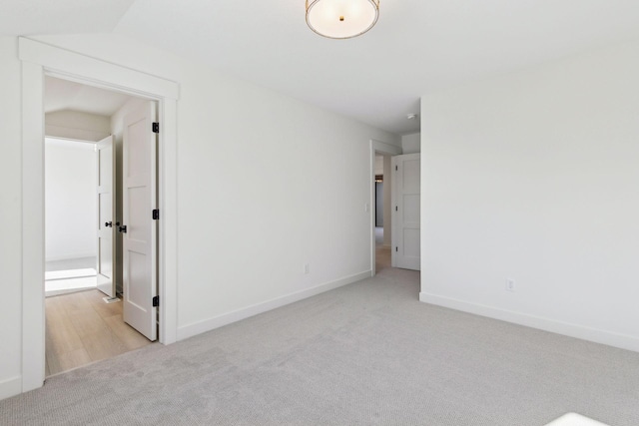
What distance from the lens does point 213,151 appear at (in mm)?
2854

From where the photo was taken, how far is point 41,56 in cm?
195

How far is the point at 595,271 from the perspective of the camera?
264 centimetres

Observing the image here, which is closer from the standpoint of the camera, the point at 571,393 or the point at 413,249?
the point at 571,393

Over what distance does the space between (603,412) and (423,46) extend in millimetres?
2664

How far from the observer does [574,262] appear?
2.74 m

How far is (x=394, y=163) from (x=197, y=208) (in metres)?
3.78

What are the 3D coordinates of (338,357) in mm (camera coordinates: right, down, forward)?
(147, 1091, 2354)

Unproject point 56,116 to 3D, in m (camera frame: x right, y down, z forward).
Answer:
(-3.27, -1.20, 3.88)

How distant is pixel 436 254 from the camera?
11.8 feet

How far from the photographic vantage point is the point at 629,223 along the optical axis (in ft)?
8.20

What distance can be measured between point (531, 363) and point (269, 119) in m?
3.16

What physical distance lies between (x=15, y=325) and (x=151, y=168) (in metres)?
1.36

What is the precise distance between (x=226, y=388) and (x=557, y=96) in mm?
3567

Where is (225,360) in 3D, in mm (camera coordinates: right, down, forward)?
(-695, 1089, 2301)

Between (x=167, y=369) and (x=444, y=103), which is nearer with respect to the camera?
(x=167, y=369)

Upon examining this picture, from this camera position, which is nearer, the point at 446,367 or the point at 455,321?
the point at 446,367

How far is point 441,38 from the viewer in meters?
2.37

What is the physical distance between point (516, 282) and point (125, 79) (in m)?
3.84

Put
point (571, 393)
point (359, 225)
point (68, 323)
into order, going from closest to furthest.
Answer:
point (571, 393) → point (68, 323) → point (359, 225)

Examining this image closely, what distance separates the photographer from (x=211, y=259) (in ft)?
9.41

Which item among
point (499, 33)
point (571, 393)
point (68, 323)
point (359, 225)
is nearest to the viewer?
point (571, 393)

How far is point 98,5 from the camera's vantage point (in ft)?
5.85
